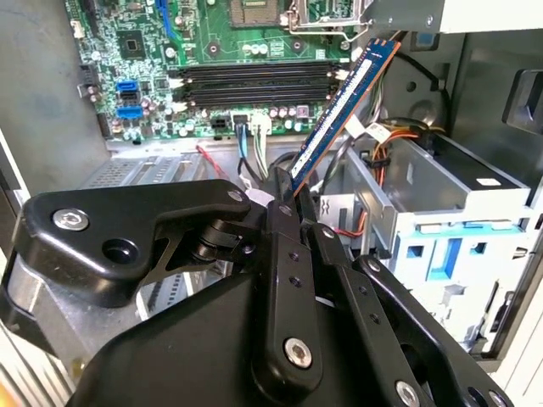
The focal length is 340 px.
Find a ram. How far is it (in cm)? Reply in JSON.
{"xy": [340, 106], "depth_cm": 14.4}
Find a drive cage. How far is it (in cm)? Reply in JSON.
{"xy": [424, 196], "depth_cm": 27.9}
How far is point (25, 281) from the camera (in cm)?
6.8
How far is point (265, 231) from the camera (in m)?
0.11
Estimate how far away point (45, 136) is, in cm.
25.2
